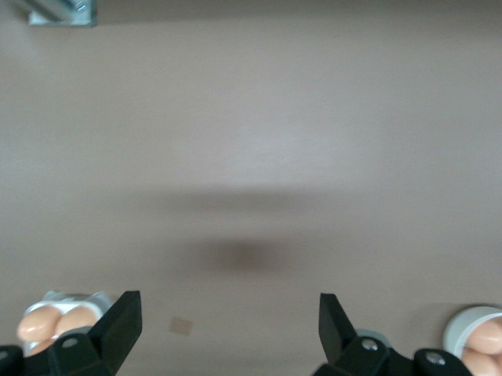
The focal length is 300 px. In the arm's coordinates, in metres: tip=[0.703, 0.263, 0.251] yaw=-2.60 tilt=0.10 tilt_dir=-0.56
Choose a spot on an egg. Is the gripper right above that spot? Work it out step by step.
Egg: pixel (37, 325)
Spot straight below the gripper: (252, 227)
Gap right in the picture ≈ -0.269 m
Gap up in the picture ≈ -0.113 m
Picture right, in the arm's axes = (cos(yaw), sin(yaw)) = (cos(-2.60), sin(-2.60)) = (-0.857, -0.516)
Picture up, in the arm's axes = (-sin(yaw), cos(yaw)) = (0.516, -0.857)
Move = gap right × picture right + gap up × picture up = -0.269 × (-0.857, -0.516) + (-0.113) × (0.516, -0.857) = (0.172, 0.236) m
New position = tip + move = (0.703, 0.263) + (0.172, 0.236) = (0.875, 0.499) m
Distance to move = √(0.172² + 0.236²) = 0.292 m
Lined up (within 0.02 m)? 0.292 ≥ 0.02, so no
